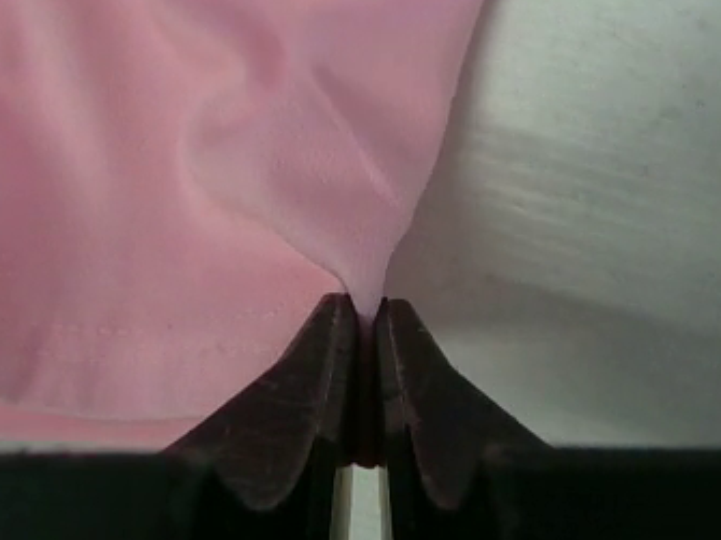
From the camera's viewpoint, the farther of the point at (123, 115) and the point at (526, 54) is the point at (123, 115).
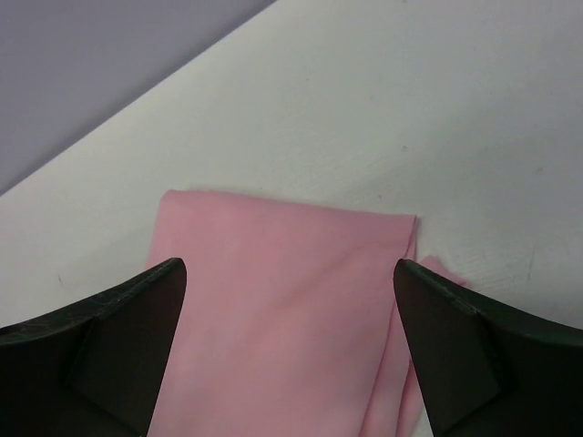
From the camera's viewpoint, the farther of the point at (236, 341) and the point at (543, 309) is the point at (236, 341).
